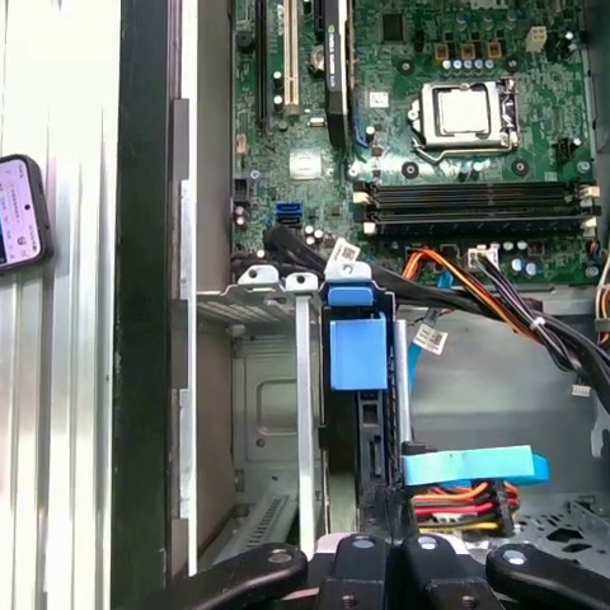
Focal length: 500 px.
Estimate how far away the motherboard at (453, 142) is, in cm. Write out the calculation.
True size ≈ 24.4 cm
Edge pixels: (235, 142), (592, 142)
Apparent size = 592 - 235 = 357 px
Depth = focal length × true size / apparent size = 500 × 24.4 / 357 = 34.2 cm
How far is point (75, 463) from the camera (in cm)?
33.7
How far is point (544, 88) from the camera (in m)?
0.34
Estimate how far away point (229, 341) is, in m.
0.33
